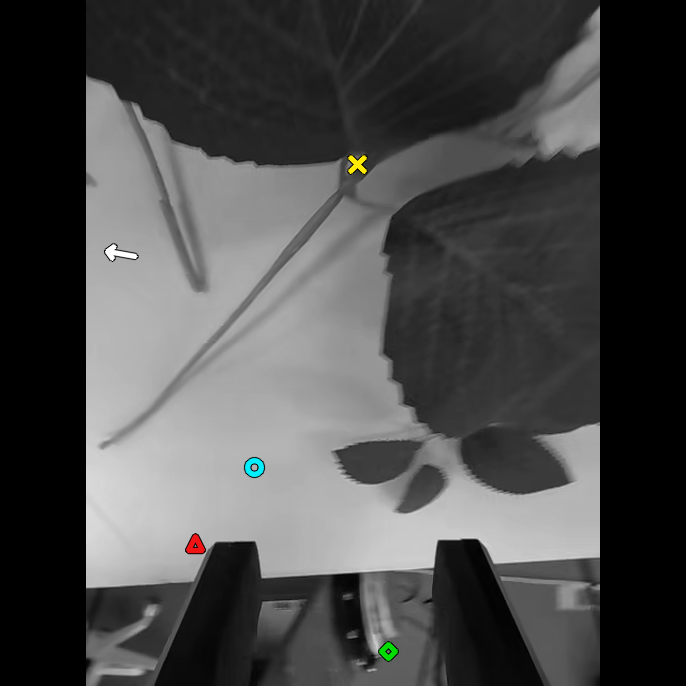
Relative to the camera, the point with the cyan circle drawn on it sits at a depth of 22.8 cm.
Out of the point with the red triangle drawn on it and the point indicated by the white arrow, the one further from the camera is the point with the red triangle drawn on it.
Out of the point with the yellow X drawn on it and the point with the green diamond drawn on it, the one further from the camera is the point with the green diamond drawn on it.
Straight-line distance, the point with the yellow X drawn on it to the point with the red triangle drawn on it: 25.4 cm.
